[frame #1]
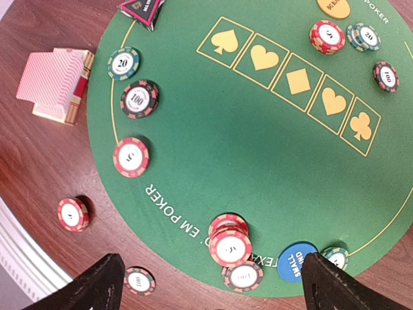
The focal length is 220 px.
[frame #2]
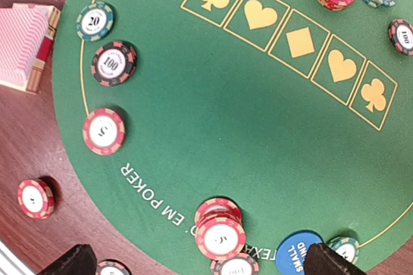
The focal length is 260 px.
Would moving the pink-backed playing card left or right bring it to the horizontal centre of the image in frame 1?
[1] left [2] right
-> 2
